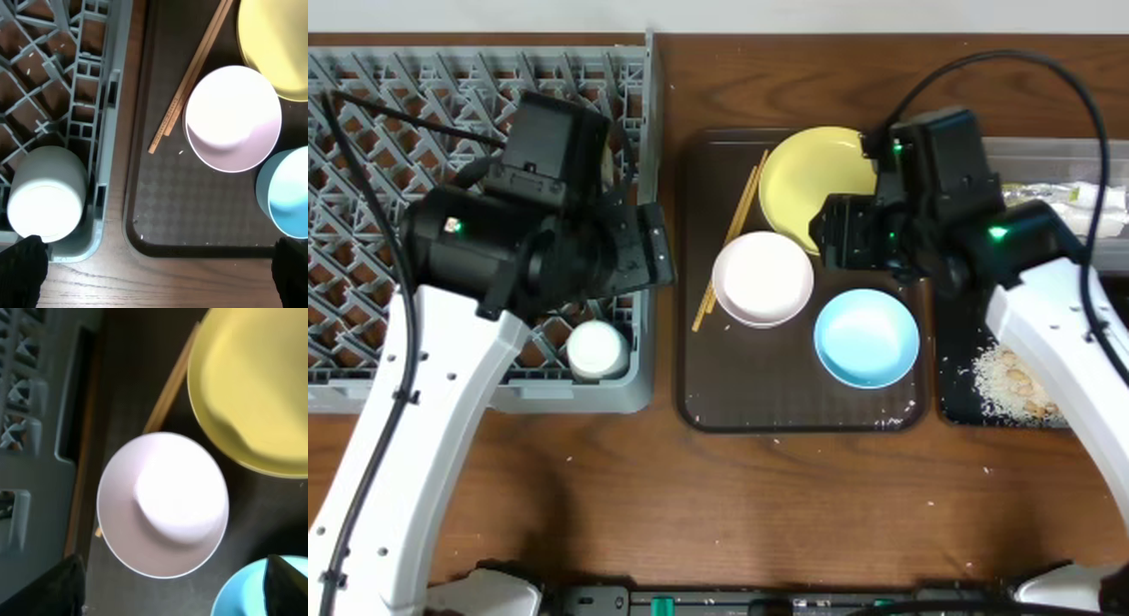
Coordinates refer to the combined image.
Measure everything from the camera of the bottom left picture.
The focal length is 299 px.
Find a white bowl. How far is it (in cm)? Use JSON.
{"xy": [161, 506], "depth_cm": 29.3}
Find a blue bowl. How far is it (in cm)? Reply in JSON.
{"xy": [245, 606], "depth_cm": 25.3}
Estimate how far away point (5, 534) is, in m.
0.283
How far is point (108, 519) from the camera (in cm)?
27.2
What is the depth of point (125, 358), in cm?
32.3
